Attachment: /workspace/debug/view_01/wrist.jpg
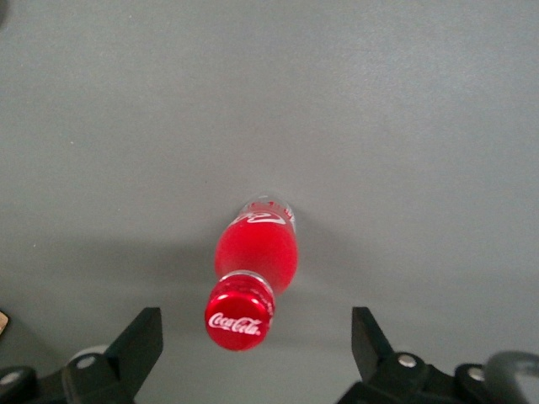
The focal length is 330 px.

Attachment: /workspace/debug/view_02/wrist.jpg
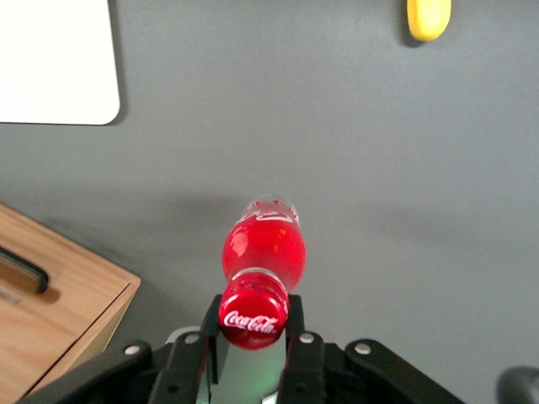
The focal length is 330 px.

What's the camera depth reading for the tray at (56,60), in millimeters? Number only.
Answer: 477
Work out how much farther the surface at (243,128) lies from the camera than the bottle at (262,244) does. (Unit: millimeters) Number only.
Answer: 330
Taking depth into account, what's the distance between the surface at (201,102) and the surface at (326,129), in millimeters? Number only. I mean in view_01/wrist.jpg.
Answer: 116
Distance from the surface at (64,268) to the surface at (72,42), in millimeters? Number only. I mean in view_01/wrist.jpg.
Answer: 215
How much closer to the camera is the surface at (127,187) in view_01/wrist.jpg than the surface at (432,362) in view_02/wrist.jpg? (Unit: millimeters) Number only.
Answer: 324
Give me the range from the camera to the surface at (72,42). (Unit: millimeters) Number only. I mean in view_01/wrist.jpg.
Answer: 291
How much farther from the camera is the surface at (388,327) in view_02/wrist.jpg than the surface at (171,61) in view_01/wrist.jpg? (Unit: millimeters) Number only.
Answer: 319
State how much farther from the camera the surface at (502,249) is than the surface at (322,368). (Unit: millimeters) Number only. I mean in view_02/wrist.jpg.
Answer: 461
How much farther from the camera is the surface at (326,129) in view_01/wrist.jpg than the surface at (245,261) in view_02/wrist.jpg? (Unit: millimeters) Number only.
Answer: 132
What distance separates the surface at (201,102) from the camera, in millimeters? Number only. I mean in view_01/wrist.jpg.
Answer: 294
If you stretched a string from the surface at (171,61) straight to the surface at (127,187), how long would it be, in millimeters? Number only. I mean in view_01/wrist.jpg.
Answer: 124
